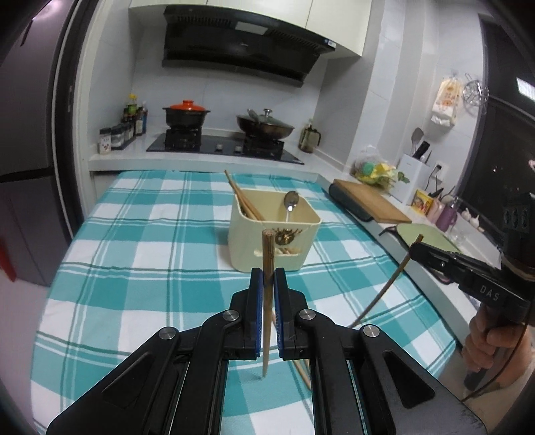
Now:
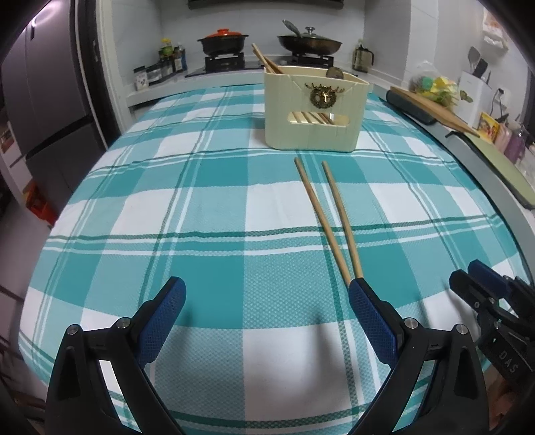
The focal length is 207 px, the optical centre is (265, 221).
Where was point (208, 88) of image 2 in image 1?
[168, 171]
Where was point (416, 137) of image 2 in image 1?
[353, 236]
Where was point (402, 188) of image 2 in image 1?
[339, 299]
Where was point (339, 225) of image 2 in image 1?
hidden
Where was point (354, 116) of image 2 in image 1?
[305, 247]
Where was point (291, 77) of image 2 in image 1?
[262, 223]
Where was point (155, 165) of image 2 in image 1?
[137, 277]
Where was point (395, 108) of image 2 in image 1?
[336, 202]
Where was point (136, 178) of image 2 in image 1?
[123, 291]
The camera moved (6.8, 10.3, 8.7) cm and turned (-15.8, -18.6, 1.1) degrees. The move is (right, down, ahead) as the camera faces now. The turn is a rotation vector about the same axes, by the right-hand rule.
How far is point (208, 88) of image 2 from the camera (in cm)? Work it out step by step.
Same point in image 1: (168, 171)
Lens distortion: too large to triangulate
Estimated depth ≈ 63.5 cm
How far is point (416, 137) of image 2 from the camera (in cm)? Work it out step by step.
Same point in image 1: (353, 236)
Lens distortion: too large to triangulate
Estimated depth ≈ 39.1 cm
